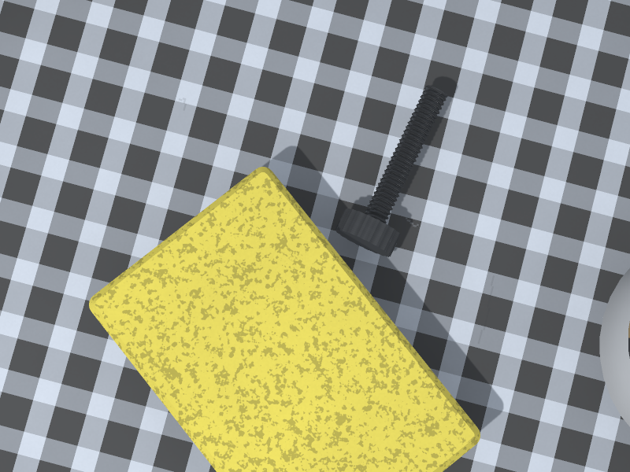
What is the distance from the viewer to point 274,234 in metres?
0.457

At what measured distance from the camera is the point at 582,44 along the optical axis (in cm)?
49.4

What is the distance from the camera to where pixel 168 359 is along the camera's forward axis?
0.452 meters

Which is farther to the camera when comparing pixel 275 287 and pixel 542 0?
pixel 542 0

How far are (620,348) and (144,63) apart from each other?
0.175 meters

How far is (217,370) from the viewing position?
0.452 m

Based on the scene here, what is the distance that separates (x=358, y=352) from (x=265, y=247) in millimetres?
42

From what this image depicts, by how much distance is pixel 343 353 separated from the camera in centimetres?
45.3

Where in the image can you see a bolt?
(392,181)

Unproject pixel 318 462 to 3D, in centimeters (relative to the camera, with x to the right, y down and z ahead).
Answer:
(0.1, 6.7, 44.9)

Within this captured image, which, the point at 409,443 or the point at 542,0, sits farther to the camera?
the point at 542,0

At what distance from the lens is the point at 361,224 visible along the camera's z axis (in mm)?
467

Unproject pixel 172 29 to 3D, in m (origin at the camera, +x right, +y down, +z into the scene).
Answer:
(-0.046, -0.067, 0.491)

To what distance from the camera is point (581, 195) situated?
0.488 meters

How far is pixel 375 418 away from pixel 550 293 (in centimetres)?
7.5

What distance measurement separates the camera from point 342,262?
45.8cm

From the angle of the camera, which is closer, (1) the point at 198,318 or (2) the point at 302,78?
(1) the point at 198,318

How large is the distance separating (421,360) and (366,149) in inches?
2.94
